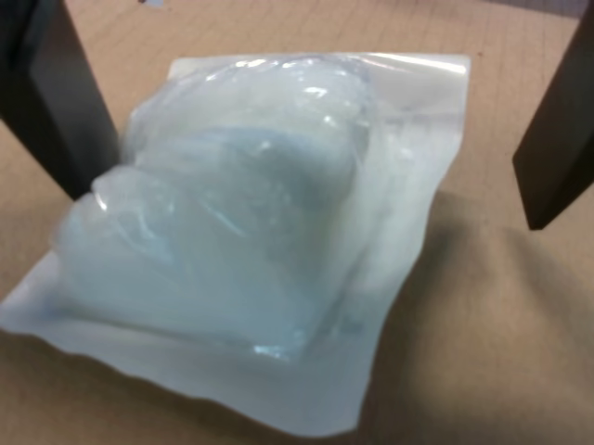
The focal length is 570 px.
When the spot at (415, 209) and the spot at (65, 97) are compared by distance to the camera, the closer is the spot at (65, 97).
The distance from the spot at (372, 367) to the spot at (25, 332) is 2 inches.
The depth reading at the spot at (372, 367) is 4 inches.
